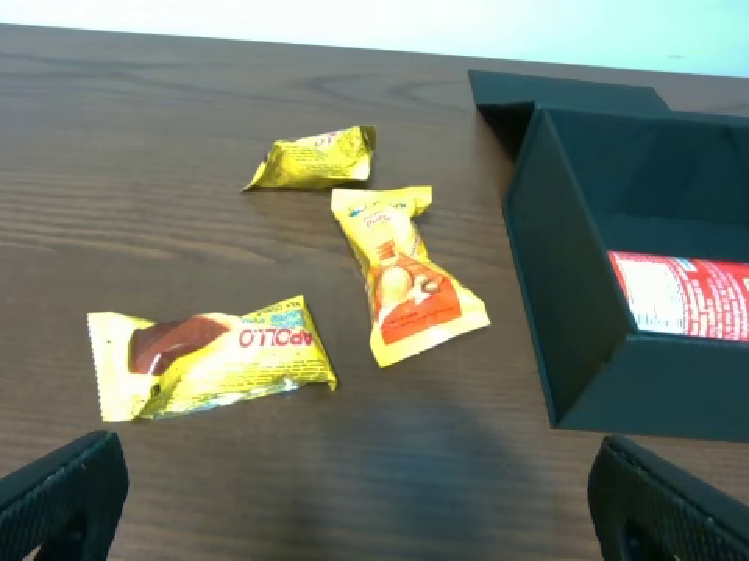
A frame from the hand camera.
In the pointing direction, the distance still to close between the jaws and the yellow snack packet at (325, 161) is 29 cm.
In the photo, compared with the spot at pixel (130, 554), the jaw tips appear higher.
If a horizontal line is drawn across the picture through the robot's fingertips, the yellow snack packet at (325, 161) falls above it.
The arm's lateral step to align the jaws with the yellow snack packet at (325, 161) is 2 cm to the left.
